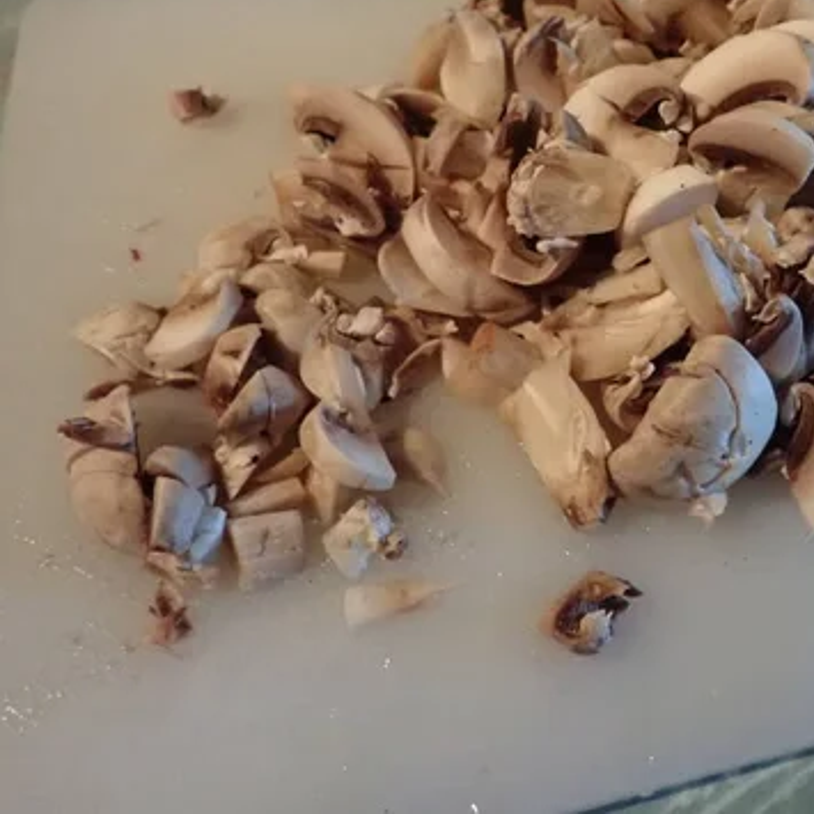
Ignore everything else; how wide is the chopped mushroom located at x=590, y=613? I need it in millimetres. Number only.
13
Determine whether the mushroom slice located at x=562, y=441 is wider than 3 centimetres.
No
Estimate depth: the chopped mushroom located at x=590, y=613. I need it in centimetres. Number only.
44.8
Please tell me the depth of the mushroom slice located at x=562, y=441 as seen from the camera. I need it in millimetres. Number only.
466
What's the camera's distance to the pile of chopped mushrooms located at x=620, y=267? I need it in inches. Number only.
19.0
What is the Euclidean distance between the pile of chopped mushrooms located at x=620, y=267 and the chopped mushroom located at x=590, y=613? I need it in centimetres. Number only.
8.0
